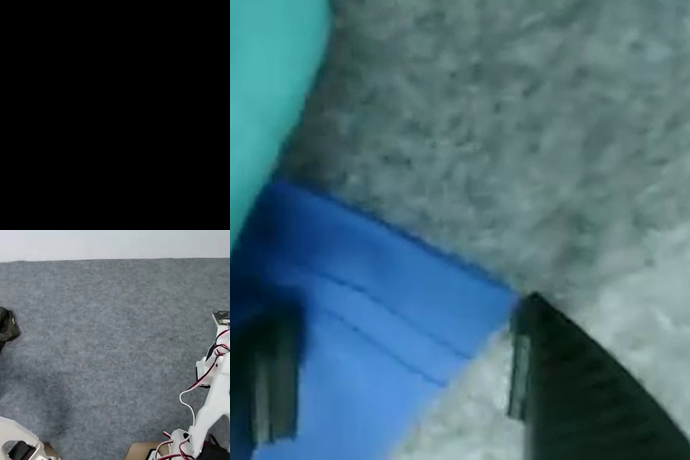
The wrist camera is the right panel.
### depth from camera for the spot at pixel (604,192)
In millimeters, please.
112 millimeters or so.

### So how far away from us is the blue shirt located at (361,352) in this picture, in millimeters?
It's 121 millimeters away.

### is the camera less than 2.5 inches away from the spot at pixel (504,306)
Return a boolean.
false

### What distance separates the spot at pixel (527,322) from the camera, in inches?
Somewhere near 4.8 inches.

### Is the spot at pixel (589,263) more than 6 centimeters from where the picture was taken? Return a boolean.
true

